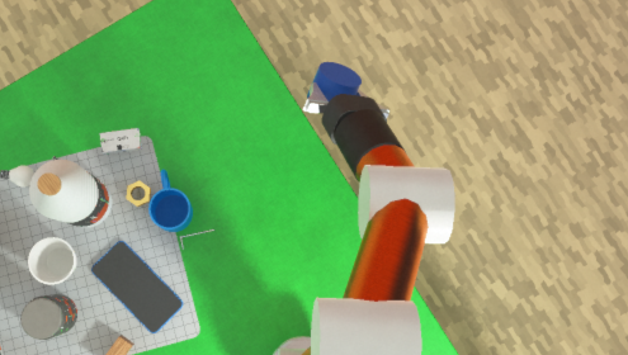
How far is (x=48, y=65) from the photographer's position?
1.455 metres

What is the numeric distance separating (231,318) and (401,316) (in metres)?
0.688

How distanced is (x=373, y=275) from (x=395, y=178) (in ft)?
0.465

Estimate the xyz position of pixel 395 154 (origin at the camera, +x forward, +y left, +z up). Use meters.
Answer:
(0.998, -0.095, 0.028)

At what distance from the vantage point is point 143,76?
57.88 inches

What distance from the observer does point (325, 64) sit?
114.8cm

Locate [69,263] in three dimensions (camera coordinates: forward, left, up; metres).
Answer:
(1.418, 0.417, -0.146)

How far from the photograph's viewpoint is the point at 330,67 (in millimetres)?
1144

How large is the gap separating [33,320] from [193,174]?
0.365 meters

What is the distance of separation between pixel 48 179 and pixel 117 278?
1.105 feet

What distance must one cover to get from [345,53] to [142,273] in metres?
0.948

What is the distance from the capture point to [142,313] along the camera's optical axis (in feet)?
4.648

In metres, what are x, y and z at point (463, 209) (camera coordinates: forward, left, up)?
(2.140, -0.374, -0.081)

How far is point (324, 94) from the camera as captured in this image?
44.34 inches

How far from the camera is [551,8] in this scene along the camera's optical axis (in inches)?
87.48

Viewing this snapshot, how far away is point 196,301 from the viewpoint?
4.713ft

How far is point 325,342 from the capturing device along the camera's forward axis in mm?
776
